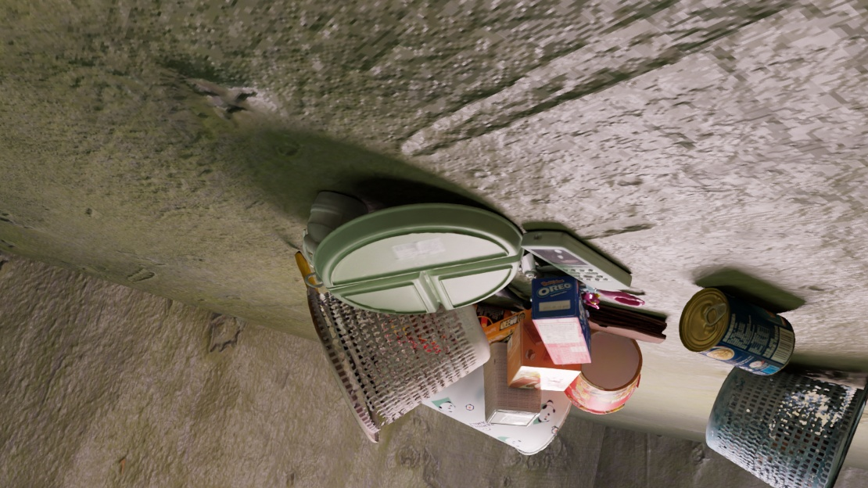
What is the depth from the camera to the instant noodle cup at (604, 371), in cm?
116.5
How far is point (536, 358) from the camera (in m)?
1.07
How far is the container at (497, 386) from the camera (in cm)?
117.2
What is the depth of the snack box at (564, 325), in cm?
93.2
